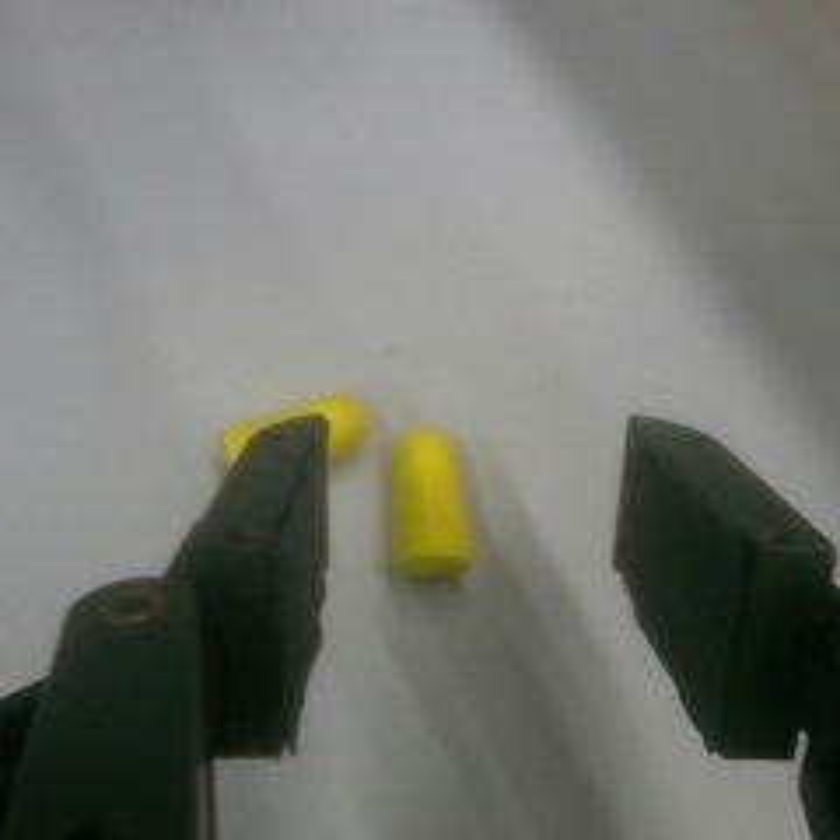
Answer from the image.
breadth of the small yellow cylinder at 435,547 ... 0.4 in
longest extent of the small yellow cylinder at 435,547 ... 0.9 in
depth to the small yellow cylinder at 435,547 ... 4.6 in
